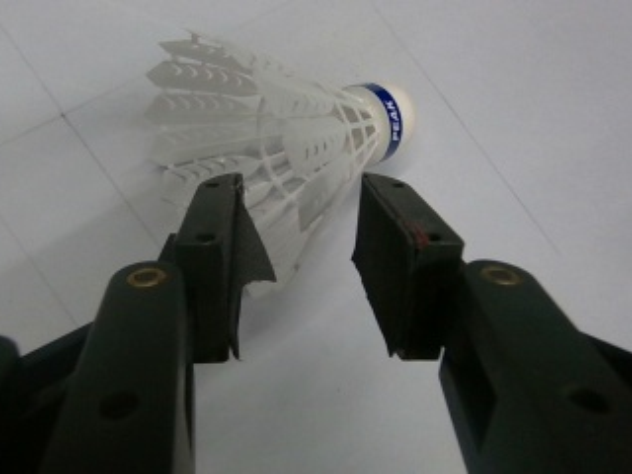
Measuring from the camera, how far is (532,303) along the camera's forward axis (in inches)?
2.95

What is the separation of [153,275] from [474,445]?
0.062m

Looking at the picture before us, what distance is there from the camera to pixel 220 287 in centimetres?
8.0

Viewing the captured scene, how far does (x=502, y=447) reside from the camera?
0.063 metres

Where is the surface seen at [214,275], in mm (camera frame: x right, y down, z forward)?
(-19, 7, 80)

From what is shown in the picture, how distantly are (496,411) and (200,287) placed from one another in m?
0.053

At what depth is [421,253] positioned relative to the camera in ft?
0.269

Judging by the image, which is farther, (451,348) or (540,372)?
(451,348)

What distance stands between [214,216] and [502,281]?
58 mm

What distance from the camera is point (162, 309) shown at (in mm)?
67

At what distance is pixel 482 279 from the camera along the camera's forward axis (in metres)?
0.080

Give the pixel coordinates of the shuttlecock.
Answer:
(285,149)

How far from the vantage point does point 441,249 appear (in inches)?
3.26

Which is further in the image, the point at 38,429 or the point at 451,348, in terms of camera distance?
the point at 451,348

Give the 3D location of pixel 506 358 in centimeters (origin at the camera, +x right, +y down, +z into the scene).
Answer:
(2.7, 1.7, 6.3)

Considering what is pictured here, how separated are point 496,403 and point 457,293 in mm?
23

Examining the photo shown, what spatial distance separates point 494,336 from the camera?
67mm
